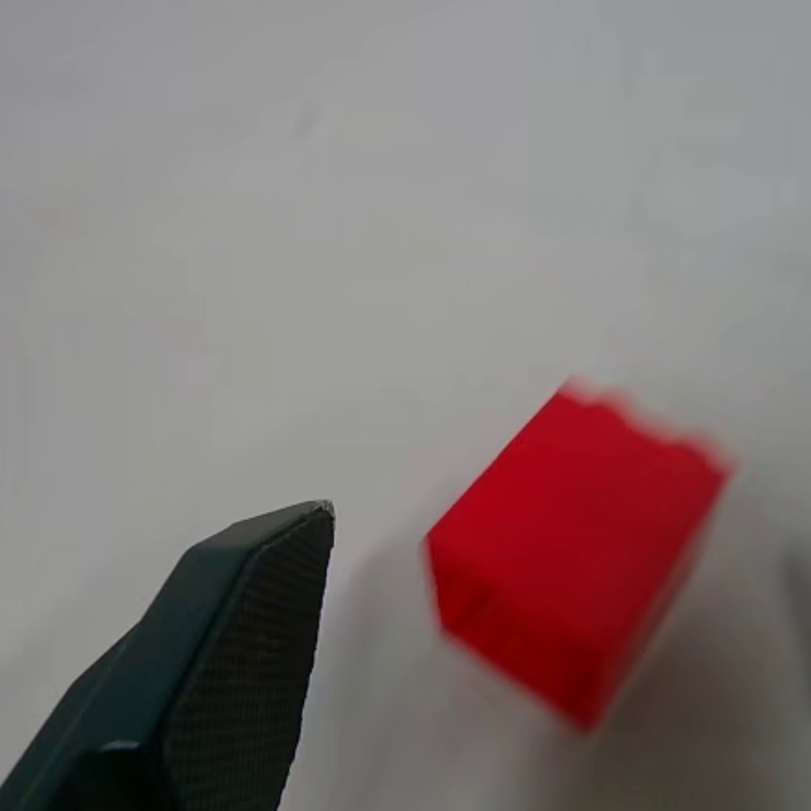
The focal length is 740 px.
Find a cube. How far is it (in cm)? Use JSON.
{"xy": [574, 550], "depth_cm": 9.6}
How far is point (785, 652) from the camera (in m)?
0.112
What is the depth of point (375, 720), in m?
0.110
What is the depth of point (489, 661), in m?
0.113
